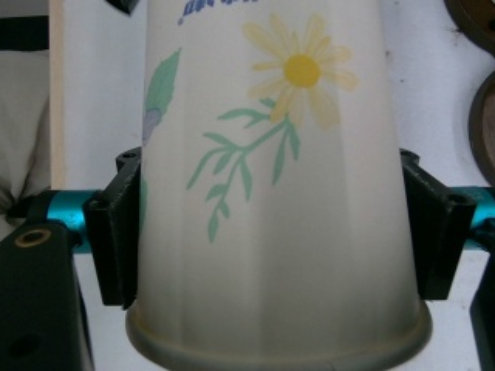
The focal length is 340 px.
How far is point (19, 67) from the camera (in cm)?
36.6
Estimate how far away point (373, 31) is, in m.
0.06
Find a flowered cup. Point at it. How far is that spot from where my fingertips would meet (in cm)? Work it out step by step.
Where the fingertips would meet: at (262, 204), depth ~ 11.2 cm
Flowered cup: at (279, 286), depth ~ 5.2 cm
Ahead = object depth - fingertip depth = 5.2 - 11.2 = -6.0 cm
Right of the fingertips ~ -0.2 cm
Down from the fingertips ~ 0.9 cm
Total distance = sqrt(ahead**2 + right**2 + down**2) = sqrt((-6.0)**2 + (-0.2)**2 + 0.9**2) = 6.1 cm
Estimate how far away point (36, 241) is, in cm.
6.3
